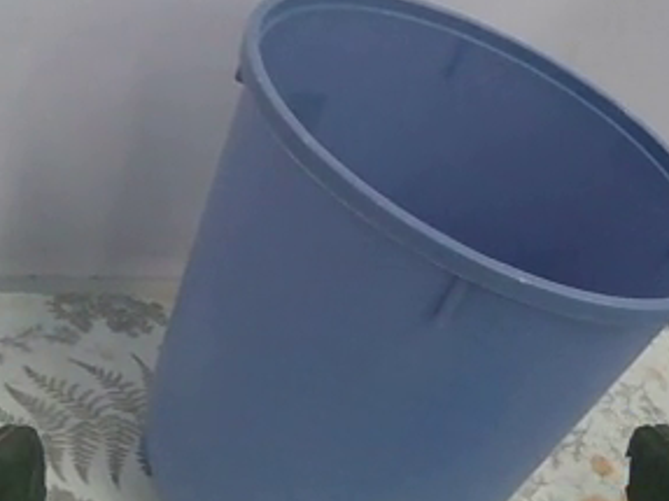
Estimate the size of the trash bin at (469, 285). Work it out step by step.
Real size ≈ 31.8 cm
Opposite edges: (156, 484), (566, 70)
Apparent size = √((566 − 156)² + (484 − 70)²) = 583 px
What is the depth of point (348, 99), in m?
0.551
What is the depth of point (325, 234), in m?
0.392
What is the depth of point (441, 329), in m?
0.389
